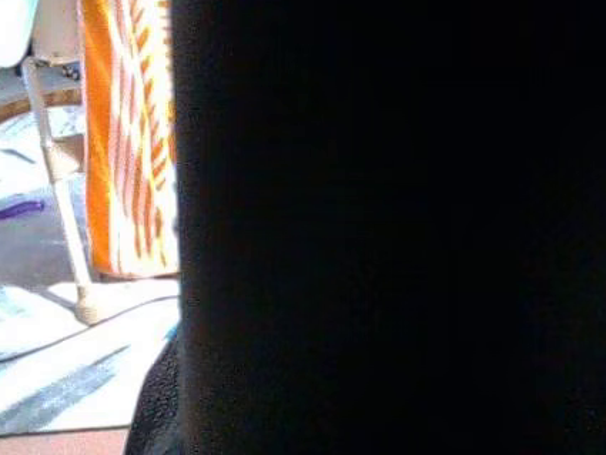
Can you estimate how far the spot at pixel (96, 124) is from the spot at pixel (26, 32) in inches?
9.0 inches

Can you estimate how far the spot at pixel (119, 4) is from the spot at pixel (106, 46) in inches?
3.4 inches

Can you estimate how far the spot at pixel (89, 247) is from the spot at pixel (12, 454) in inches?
21.2 inches

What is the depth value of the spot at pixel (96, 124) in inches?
47.6 inches

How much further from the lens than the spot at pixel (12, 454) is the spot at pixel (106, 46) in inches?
8.6 inches

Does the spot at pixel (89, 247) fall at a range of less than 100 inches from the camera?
Yes

